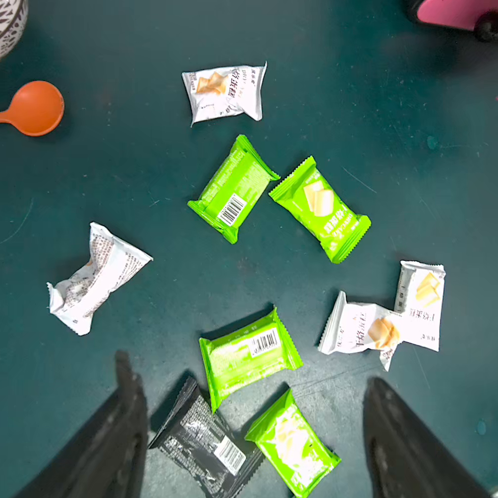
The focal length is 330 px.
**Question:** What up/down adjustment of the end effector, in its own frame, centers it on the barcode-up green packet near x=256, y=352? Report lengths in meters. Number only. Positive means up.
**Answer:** -0.137

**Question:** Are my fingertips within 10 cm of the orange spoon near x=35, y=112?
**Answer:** no

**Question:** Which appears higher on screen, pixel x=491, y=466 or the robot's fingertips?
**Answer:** the robot's fingertips

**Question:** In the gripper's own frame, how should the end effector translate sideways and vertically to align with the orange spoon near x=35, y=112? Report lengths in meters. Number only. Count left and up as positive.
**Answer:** [0.175, 0.031]

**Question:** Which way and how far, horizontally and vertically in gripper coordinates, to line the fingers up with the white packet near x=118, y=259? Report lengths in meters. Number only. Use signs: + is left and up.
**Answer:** [0.104, -0.058]

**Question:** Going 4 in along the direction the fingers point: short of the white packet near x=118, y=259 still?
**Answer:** yes

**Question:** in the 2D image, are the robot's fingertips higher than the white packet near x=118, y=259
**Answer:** no

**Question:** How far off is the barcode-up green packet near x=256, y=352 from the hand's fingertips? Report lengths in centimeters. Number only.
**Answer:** 19.2

